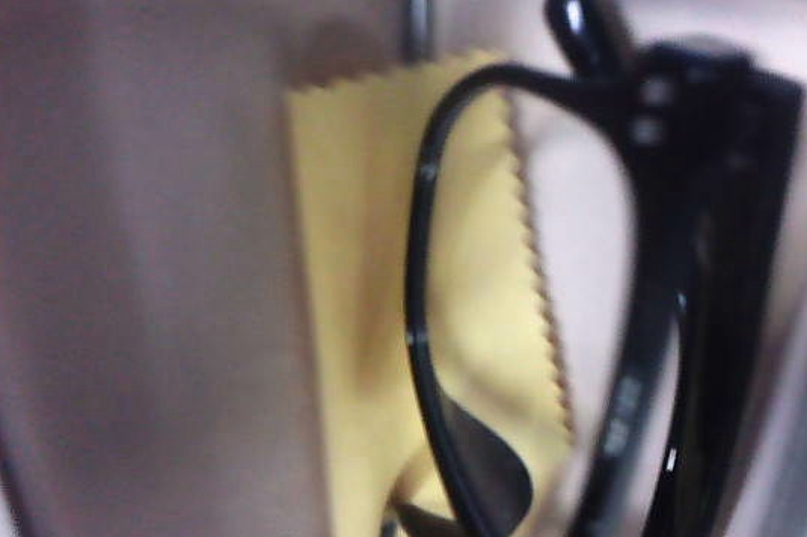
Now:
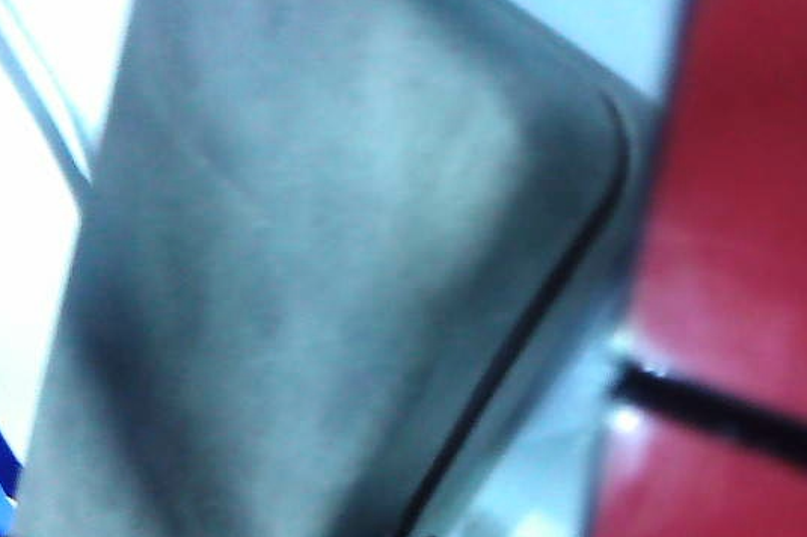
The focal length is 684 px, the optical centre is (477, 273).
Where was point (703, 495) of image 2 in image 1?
out of view
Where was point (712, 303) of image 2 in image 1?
out of view
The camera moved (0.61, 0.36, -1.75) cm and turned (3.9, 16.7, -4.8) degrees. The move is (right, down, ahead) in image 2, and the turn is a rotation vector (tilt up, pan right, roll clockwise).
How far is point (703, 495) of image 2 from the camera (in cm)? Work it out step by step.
In image 1: out of view, so can't triangulate
Depth by eye ≈ 8.8 cm
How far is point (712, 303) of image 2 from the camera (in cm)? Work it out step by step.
In image 1: out of view, so can't triangulate
Depth by eye ≈ 8.0 cm
